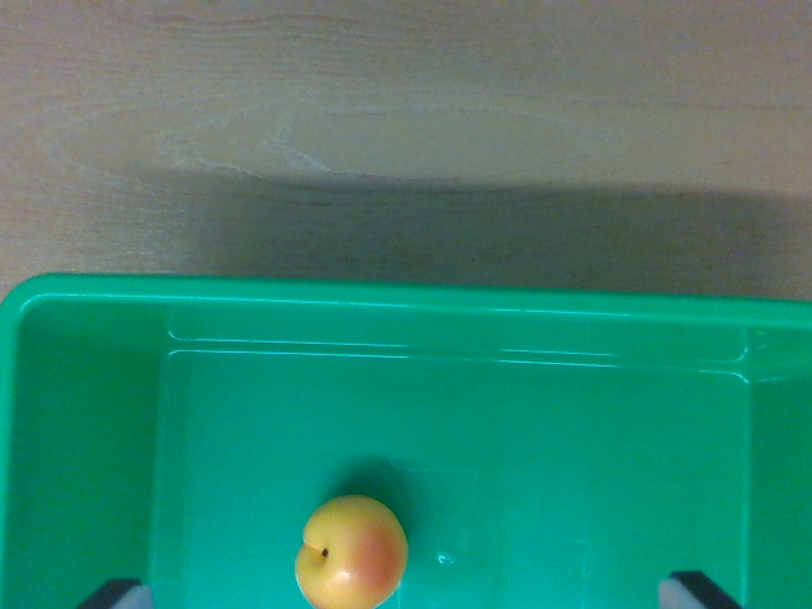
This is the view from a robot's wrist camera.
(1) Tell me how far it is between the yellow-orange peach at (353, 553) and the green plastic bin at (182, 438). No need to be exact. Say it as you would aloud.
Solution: thirteen centimetres
